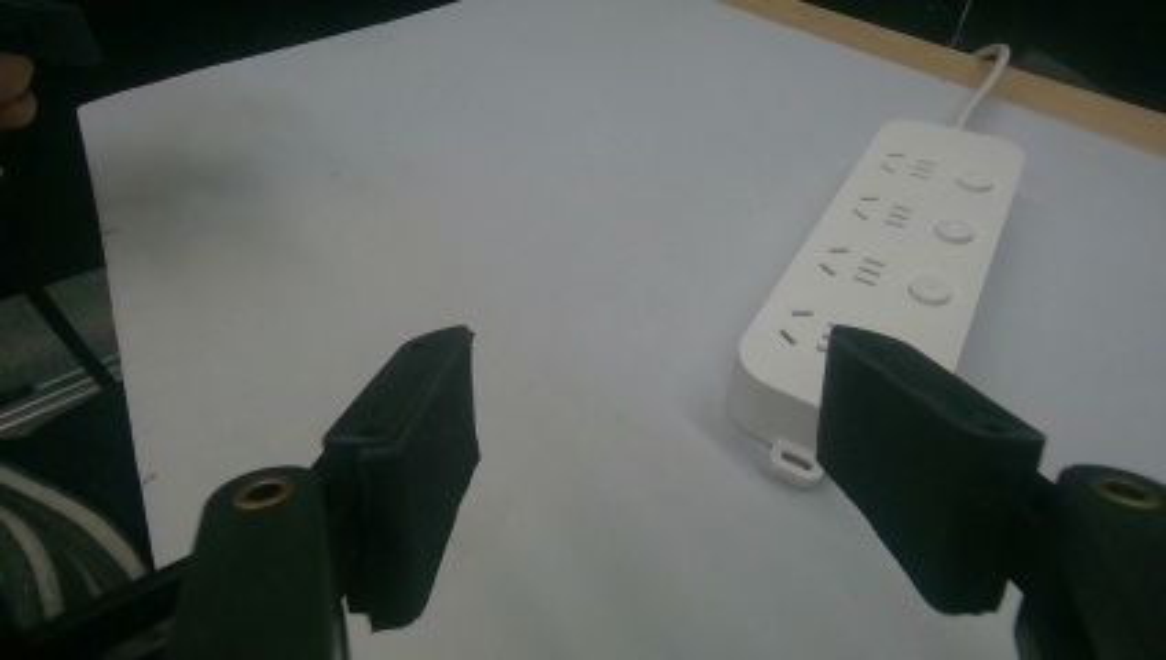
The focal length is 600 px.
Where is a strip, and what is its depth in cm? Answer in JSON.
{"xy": [886, 270], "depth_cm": 23.2}
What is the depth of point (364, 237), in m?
0.321
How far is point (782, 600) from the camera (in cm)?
18.0
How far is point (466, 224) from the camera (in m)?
0.325
